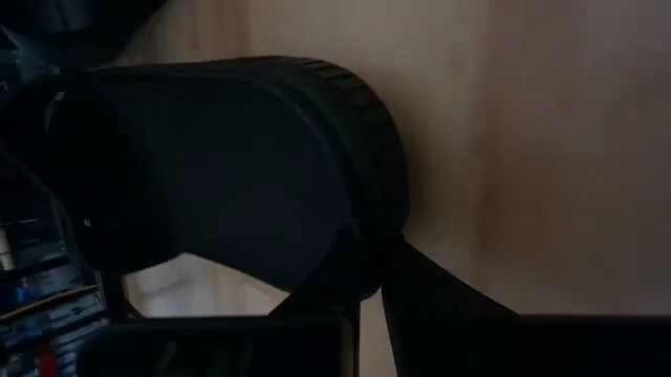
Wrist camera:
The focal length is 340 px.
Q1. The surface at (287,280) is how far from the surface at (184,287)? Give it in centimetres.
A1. about 16.0 cm

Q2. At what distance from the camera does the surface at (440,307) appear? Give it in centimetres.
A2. about 6.1 cm

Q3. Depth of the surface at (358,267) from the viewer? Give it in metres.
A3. about 0.079 m

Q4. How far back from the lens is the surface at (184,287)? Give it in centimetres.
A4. about 27.0 cm

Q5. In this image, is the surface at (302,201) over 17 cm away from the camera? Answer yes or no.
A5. no

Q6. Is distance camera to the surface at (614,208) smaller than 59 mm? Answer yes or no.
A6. no

